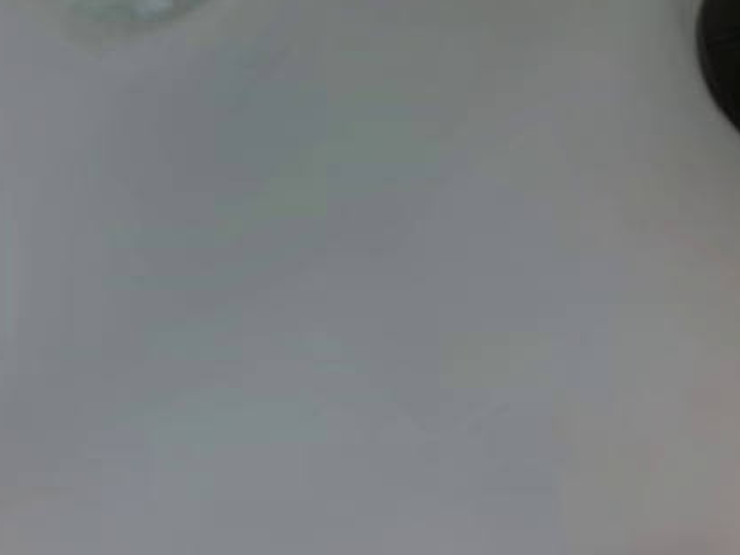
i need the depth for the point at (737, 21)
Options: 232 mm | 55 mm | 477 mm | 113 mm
232 mm
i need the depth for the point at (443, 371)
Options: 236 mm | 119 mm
236 mm
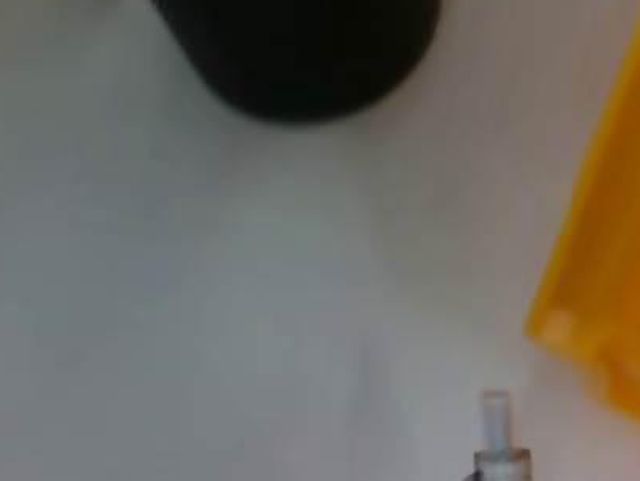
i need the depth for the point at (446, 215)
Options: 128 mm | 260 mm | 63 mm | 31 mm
260 mm
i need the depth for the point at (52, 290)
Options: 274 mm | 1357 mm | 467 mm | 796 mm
274 mm
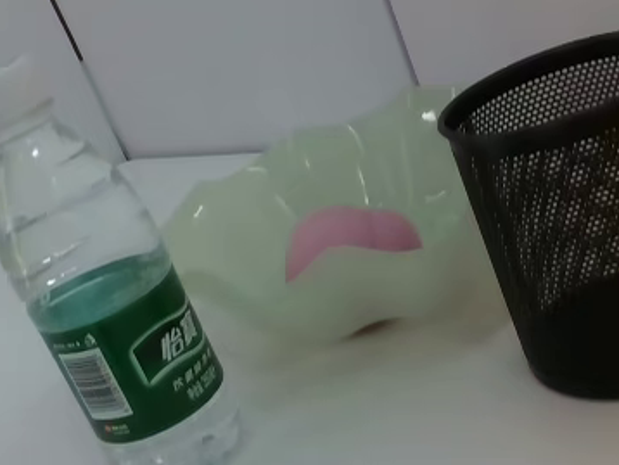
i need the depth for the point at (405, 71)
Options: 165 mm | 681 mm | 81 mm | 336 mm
681 mm
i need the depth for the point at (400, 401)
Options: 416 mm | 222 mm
416 mm
